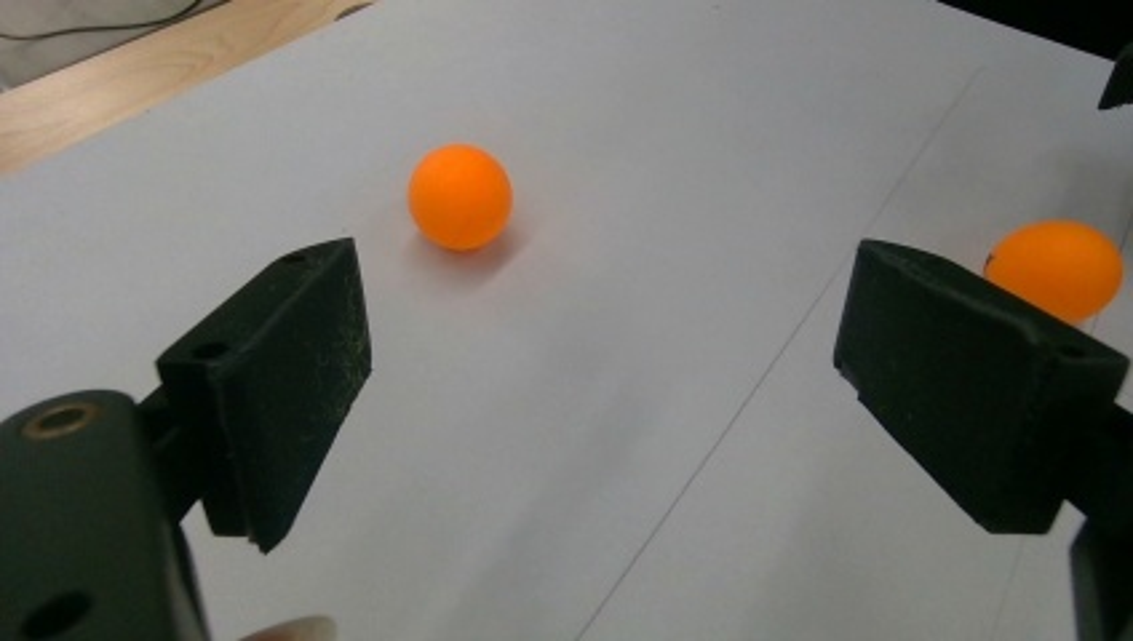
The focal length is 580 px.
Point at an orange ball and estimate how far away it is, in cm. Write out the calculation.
Position in the image: (458, 182)
Edge pixels: (460, 145), (460, 249)
Size in the image = 249 − 145 = 104 px
Actual size ≈ 3.8 cm
Distance = focal length × actual size ÷ size in the image = 580 × 3.8 ÷ 104 = 21.2 cm
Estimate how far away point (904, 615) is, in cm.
16.7
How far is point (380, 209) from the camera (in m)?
0.246
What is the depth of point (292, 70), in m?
0.299
